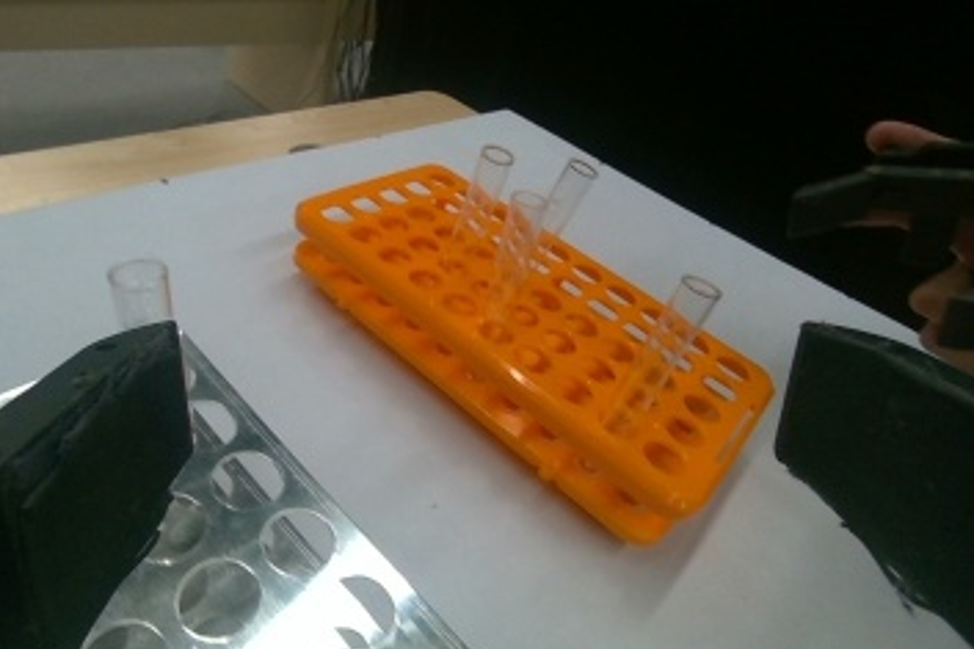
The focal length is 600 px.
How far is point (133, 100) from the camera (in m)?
1.890
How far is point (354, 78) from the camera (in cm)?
164.4
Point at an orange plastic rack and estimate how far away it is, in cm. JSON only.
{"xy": [531, 371], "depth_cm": 27.9}
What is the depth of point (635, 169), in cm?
119.6
